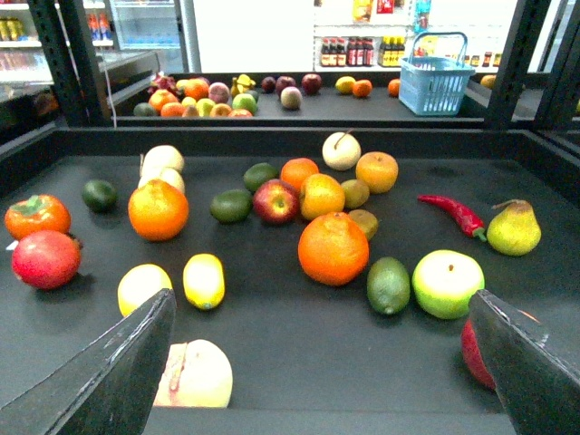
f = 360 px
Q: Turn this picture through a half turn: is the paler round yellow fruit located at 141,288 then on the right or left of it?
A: Right.
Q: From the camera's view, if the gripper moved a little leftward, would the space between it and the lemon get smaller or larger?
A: Smaller.
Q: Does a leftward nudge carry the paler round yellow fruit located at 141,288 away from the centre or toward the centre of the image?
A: Away from the centre.
